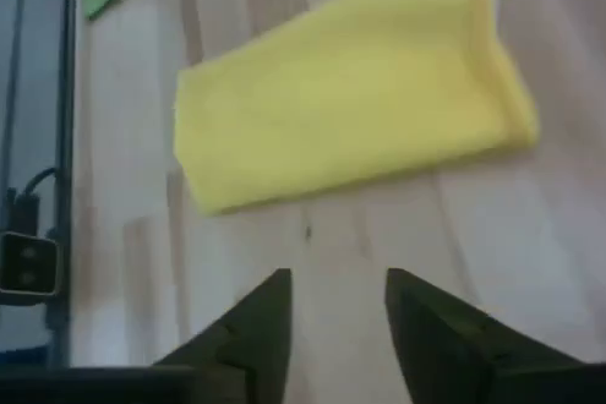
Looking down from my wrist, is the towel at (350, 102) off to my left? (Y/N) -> N.
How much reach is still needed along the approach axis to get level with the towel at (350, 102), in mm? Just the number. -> 152
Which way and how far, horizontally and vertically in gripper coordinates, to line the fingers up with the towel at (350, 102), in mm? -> right by 19; up by 34
